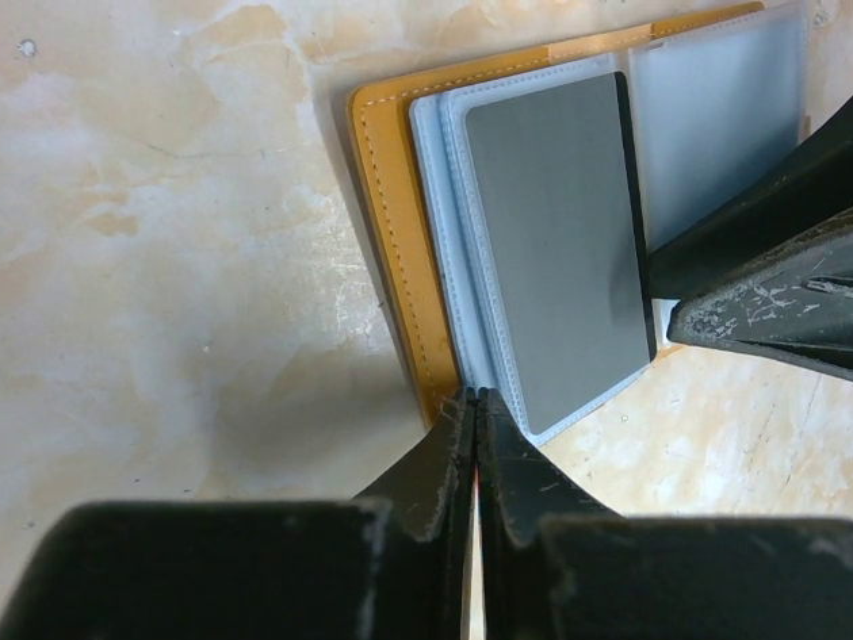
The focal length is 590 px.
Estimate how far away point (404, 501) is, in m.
0.079
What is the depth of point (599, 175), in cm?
15.6
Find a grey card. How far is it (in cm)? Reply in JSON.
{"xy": [547, 135], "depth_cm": 14.4}
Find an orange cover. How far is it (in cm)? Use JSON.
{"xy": [379, 100], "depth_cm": 12.4}
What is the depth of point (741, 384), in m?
0.238
